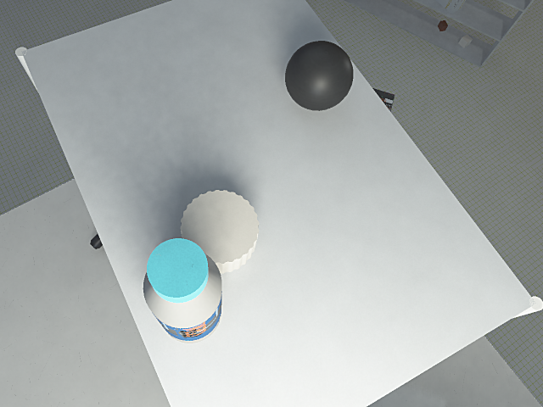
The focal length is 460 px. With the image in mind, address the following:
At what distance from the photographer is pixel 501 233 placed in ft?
6.695

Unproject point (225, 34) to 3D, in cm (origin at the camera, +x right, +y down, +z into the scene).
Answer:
(-4.5, -16.4, 44.1)

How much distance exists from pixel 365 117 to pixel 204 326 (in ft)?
0.797

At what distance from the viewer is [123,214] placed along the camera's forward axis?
1.169ft

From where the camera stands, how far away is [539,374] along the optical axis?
1.815 m

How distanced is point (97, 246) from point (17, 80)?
164.9 centimetres

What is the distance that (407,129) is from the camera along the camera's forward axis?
2.211 metres

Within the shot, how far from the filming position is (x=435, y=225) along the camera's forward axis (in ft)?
1.252

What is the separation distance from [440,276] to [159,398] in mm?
616

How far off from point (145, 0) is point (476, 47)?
1.748m

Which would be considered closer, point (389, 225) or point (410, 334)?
point (410, 334)

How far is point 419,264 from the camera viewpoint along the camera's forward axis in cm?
36.6

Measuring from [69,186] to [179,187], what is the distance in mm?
667

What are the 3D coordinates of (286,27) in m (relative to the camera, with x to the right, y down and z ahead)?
(0.014, -0.173, 0.451)

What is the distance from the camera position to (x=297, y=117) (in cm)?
41.0

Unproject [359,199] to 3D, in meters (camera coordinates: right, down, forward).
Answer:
(0.072, -0.003, 0.384)

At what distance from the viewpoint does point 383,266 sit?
0.362 m

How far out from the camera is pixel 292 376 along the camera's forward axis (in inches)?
12.69

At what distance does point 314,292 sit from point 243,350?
6.8 centimetres
